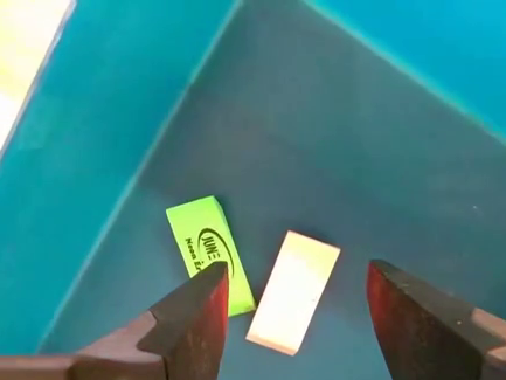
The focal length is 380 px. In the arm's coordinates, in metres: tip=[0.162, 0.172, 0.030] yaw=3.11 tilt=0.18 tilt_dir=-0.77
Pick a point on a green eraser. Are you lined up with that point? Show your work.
Green eraser: pixel (203, 248)
Where the gripper would land: (306, 239)
Error right in the image ≈ -0.039 m
Error up in the image ≈ -0.004 m
Image right, in the arm's axes = (cos(yaw), sin(yaw)) = (cos(3.11), sin(3.11)) = (-1.000, 0.032)
Image up, in the arm's axes = (-sin(yaw), cos(yaw)) = (-0.032, -1.000)
Move = error right × image right + error up × image up = -0.039 × (-1.000, 0.032) + (-0.004) × (-0.032, -1.000) = (0.039, 0.003) m
Target = tip + move = (0.162, 0.172) + (0.039, 0.003) = (0.201, 0.175) m
Distance to move = √(0.039² + 0.003²) = 0.039 m
Lined up (within 0.02 m)? 0.039 ≥ 0.02, so no
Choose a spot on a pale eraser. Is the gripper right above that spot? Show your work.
Pale eraser: pixel (293, 294)
Where the gripper would land: (306, 239)
Error right in the image ≈ -0.004 m
Error up in the image ≈ -0.022 m
Image right, in the arm's axes = (cos(yaw), sin(yaw)) = (cos(3.11), sin(3.11)) = (-1.000, 0.032)
Image up, in the arm's axes = (-sin(yaw), cos(yaw)) = (-0.032, -1.000)
Move = error right × image right + error up × image up = -0.004 × (-1.000, 0.032) + (-0.022) × (-0.032, -1.000) = (0.005, 0.022) m
Target = tip + move = (0.162, 0.172) + (0.005, 0.022) = (0.167, 0.194) m
Distance to move = √(0.005² + 0.022²) = 0.023 m
Lined up (within 0.02 m)? 0.023 ≥ 0.02, so no
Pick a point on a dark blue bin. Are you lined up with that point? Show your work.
Dark blue bin: pixel (446, 175)
Where the gripper would land: (306, 239)
Error right in the image ≈ 0.050 m
Error up in the image ≈ 0.025 m
Image right, in the arm's axes = (cos(yaw), sin(yaw)) = (cos(3.11), sin(3.11)) = (-1.000, 0.032)
Image up, in the arm's axes = (-sin(yaw), cos(yaw)) = (-0.032, -1.000)
Move = error right × image right + error up × image up = 0.050 × (-1.000, 0.032) + 0.025 × (-0.032, -1.000) = (-0.051, -0.023) m
Target = tip + move = (0.162, 0.172) + (-0.051, -0.023) = (0.111, 0.149) m
Distance to move = √((-0.051)² + (-0.023)²) = 0.056 m
Lined up (within 0.02 m)? 0.056 ≥ 0.02, so no
